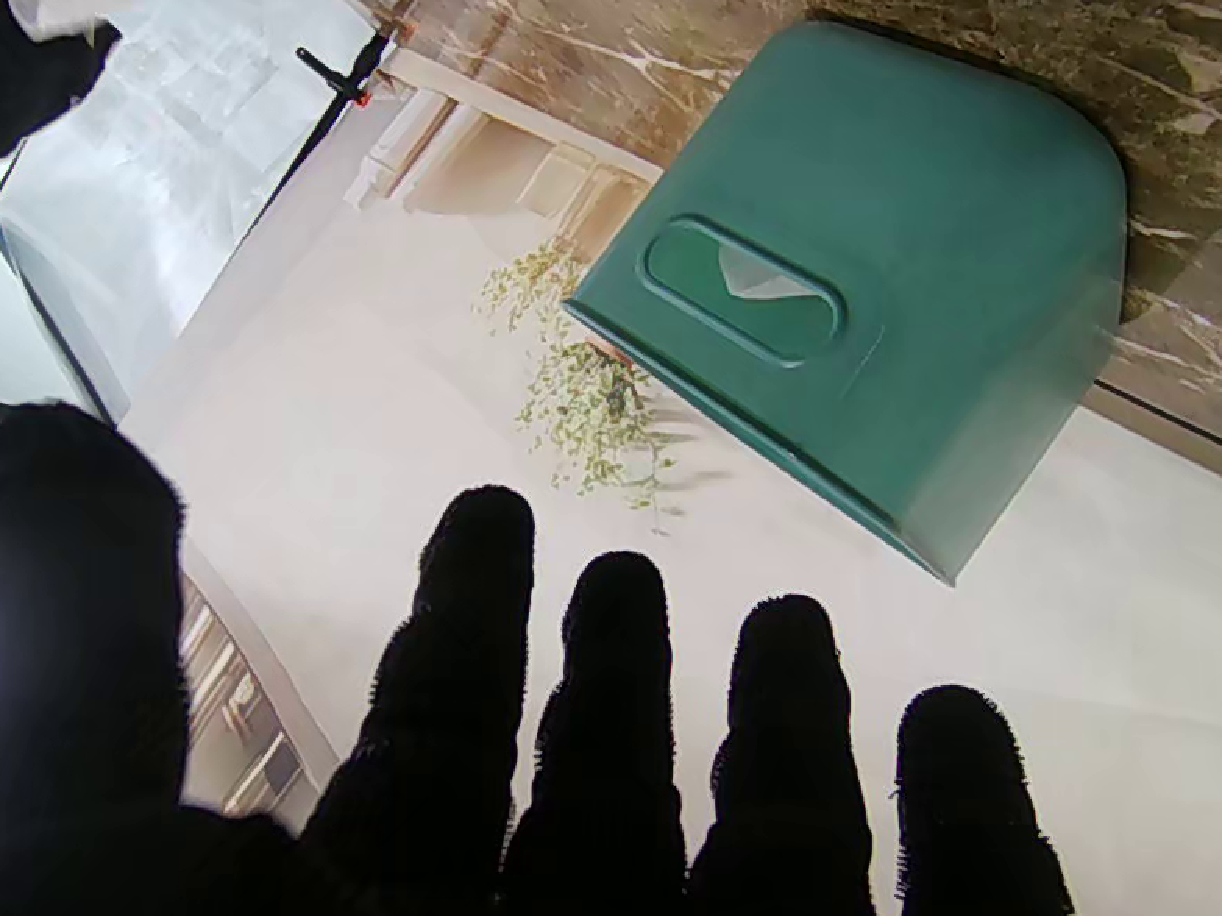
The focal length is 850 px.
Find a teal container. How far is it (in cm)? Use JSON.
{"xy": [854, 280], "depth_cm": 27.7}
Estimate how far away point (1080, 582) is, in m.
0.55
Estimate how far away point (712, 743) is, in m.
0.65
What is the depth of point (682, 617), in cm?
68.7
